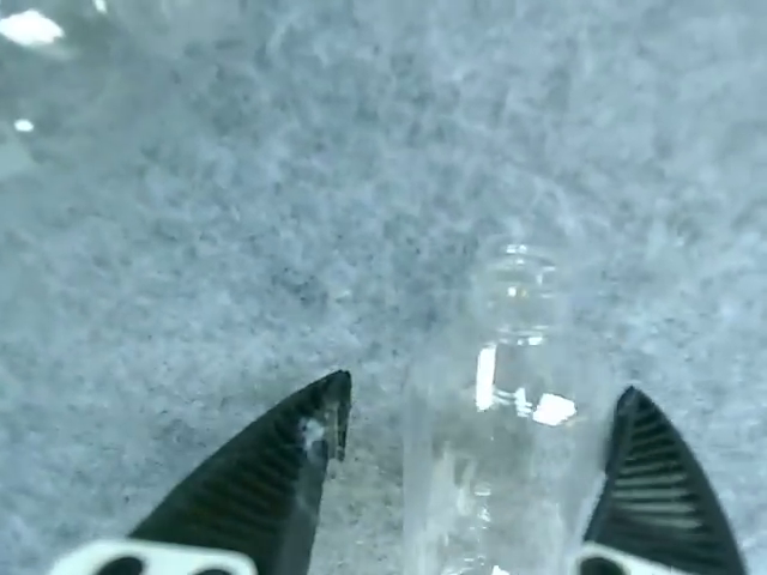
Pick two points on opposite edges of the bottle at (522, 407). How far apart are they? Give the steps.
True size ≈ 4.2 cm
Edges: (405, 407), (589, 407)
Apparent size = 589 - 405 = 184 px
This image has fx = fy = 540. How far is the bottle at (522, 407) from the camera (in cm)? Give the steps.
Distance = focal length * true size / apparent size = 540 * 4.2 / 184 = 12.3 cm
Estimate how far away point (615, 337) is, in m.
0.122
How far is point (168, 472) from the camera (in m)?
0.145
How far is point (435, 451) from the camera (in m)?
0.131
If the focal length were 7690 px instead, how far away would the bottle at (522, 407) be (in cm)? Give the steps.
Distance = focal length * true size / apparent size = 7690 * 4.2 / 184 = 175.5 cm
